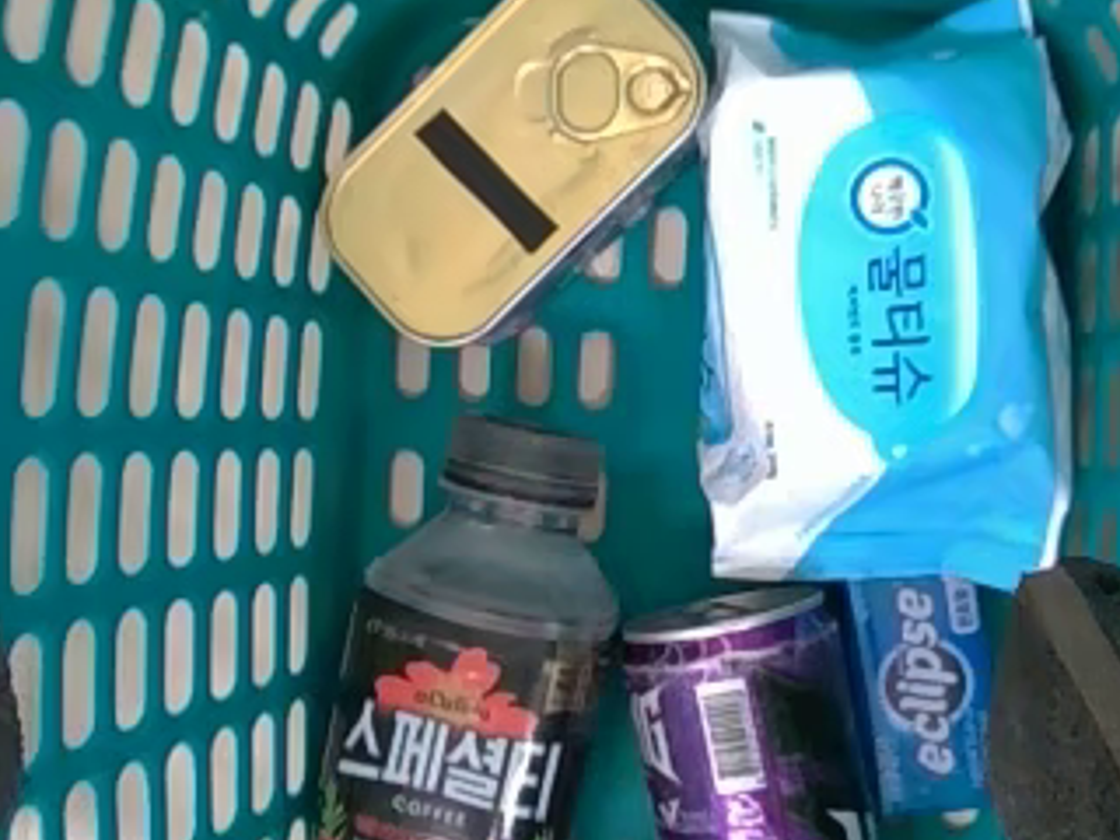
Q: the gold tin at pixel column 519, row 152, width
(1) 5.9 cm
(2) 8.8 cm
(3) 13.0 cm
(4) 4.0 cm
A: 1
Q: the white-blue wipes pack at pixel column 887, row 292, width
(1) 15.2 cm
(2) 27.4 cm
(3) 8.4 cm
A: 3
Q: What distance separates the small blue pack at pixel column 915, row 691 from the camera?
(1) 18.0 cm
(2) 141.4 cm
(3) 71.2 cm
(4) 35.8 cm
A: 4
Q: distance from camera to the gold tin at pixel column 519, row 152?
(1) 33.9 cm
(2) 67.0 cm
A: 1
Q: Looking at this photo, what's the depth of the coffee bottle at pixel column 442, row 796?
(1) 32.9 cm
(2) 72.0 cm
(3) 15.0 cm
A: 1
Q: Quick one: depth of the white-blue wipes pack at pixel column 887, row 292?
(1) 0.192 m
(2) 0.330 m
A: 2
